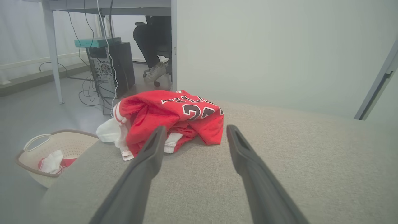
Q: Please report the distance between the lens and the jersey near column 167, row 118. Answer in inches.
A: 9.9in
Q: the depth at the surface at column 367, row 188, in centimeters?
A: 24.1cm
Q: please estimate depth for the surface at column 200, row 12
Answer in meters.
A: 0.718m
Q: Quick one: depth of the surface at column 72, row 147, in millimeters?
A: 754mm
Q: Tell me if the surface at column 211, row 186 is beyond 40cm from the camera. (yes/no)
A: no
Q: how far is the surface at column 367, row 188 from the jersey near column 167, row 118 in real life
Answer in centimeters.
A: 35.6cm
